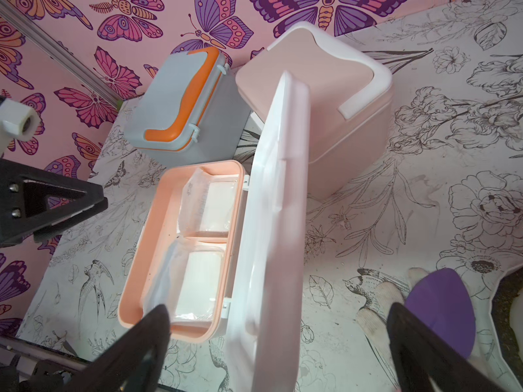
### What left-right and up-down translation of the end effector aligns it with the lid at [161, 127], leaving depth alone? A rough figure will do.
Left by 20 centimetres and up by 1 centimetre

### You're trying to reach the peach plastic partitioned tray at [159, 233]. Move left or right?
Left

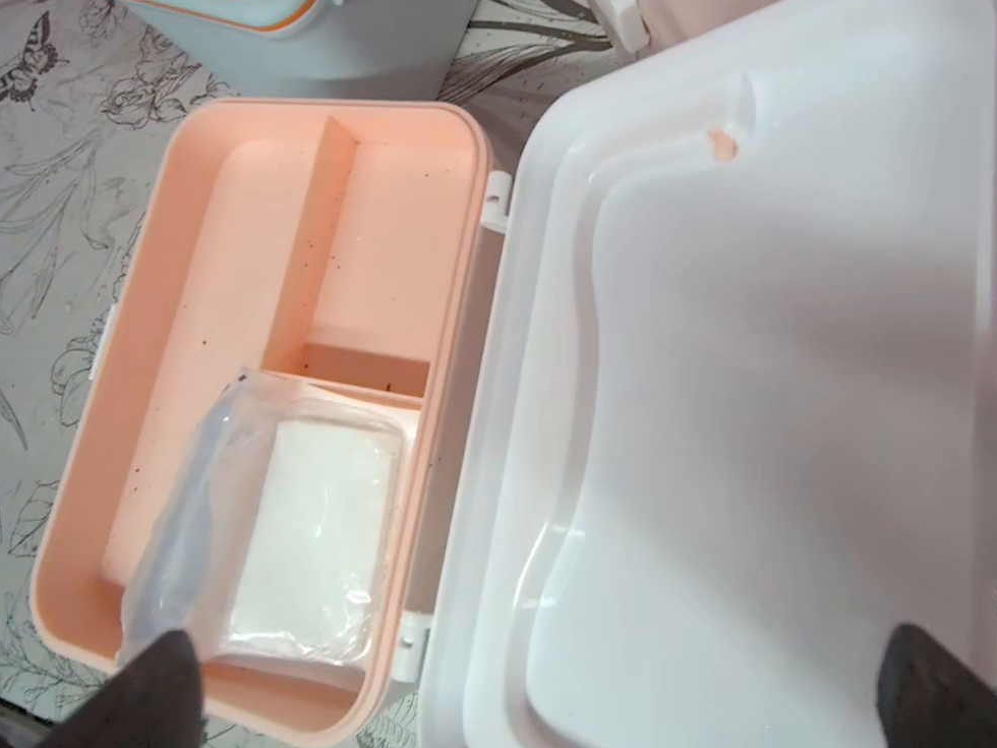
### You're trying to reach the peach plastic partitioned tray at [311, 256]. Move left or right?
Left

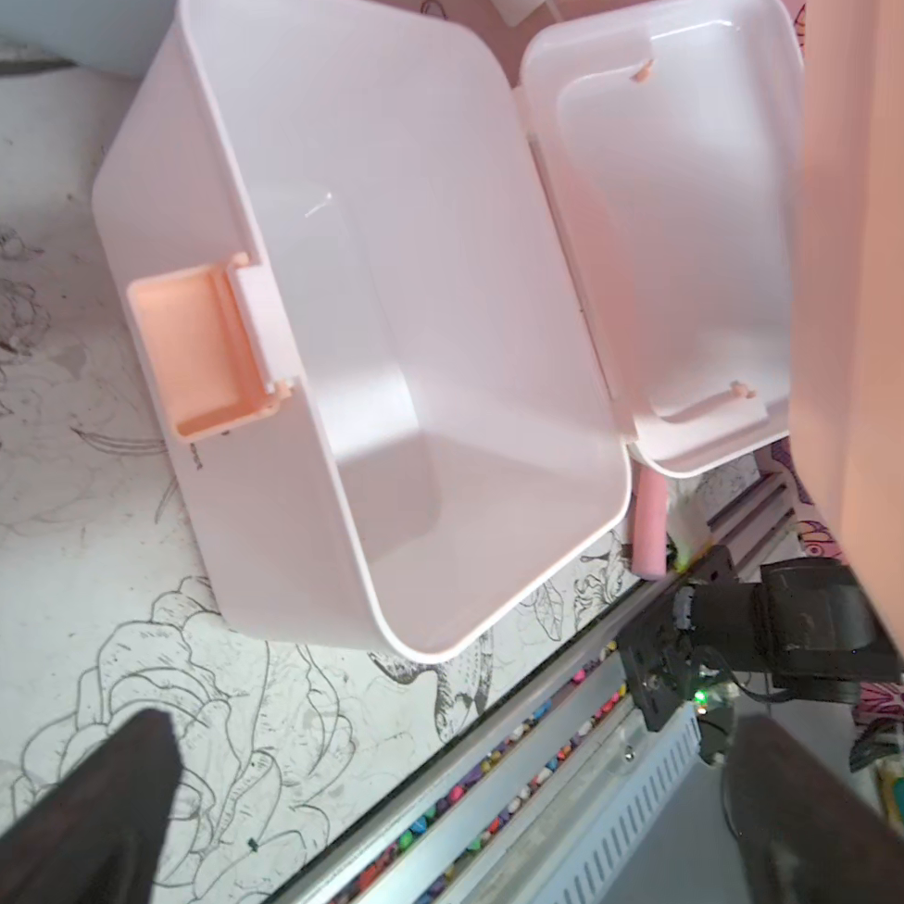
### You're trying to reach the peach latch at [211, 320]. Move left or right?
Left

